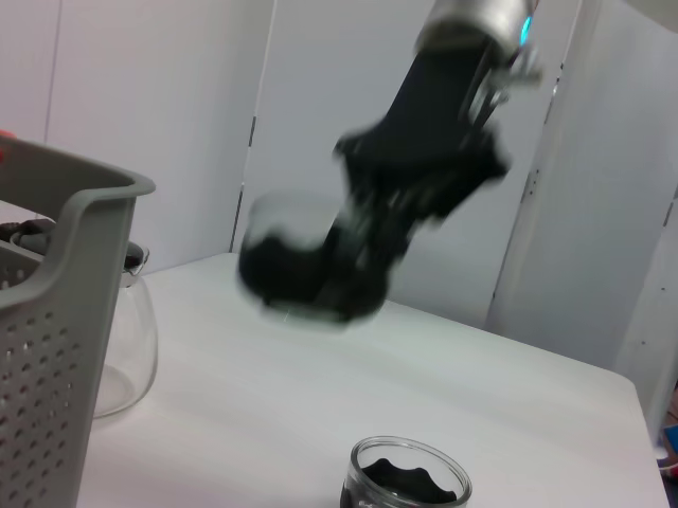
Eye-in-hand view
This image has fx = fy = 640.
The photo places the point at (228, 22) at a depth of 33 in.
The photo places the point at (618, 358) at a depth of 37 in.
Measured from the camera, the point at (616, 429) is 26 in away.
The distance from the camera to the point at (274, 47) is 37 in.
